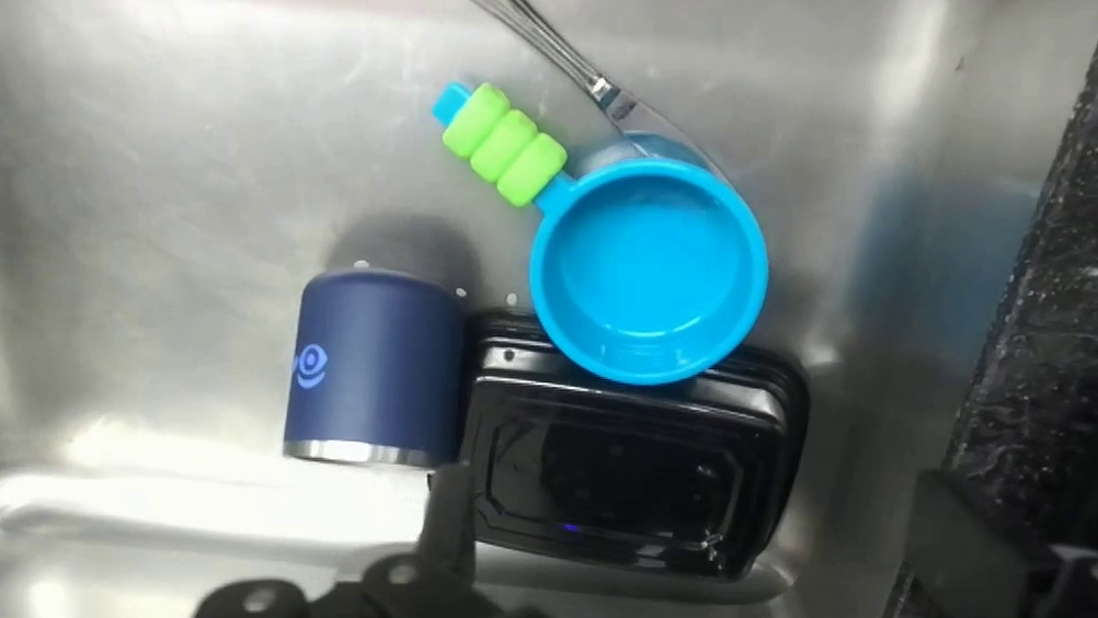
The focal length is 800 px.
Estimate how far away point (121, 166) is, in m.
0.435
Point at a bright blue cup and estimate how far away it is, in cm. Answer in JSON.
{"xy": [650, 273], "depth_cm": 44.7}
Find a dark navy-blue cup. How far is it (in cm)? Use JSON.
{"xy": [378, 366], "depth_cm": 39.3}
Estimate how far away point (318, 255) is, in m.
0.455
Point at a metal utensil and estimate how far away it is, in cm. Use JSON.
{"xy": [548, 44], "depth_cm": 39.1}
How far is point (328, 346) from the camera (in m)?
0.395
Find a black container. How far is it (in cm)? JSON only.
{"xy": [614, 472], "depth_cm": 44.6}
